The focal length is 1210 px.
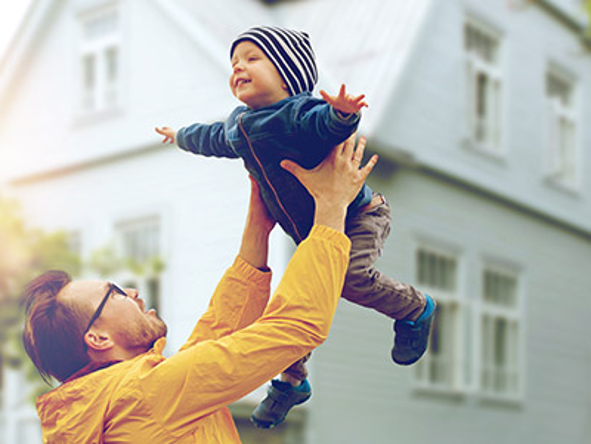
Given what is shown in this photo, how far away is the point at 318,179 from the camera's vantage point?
2502 mm

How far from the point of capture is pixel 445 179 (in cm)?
1478

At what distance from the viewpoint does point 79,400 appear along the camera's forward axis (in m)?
2.71

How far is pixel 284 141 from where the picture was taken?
2537 mm

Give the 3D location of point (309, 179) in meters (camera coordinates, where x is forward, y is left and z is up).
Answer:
(2.51, -0.03, 0.09)

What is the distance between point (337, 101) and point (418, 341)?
752 millimetres

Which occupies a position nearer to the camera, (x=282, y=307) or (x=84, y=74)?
(x=282, y=307)

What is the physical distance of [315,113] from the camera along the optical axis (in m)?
2.46

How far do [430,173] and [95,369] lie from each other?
1190 centimetres

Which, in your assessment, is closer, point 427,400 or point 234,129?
point 234,129

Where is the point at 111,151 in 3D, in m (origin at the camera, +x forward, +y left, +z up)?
(14.68, 2.25, 0.86)

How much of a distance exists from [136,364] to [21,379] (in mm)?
13712

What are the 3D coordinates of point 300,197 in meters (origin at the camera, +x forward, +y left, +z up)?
(2.63, -0.01, 0.05)

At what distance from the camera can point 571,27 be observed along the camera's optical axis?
702 inches

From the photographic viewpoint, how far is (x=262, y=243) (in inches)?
114

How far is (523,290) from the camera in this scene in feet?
53.9

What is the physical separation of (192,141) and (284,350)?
69 cm

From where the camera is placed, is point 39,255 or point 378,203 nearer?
point 378,203

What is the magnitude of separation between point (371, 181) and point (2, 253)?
164 inches

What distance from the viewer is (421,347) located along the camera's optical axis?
9.33 ft

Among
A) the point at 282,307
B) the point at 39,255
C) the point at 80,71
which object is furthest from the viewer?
the point at 80,71

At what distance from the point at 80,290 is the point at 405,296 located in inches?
30.3

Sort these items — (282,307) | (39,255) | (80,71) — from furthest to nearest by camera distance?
(80,71), (39,255), (282,307)
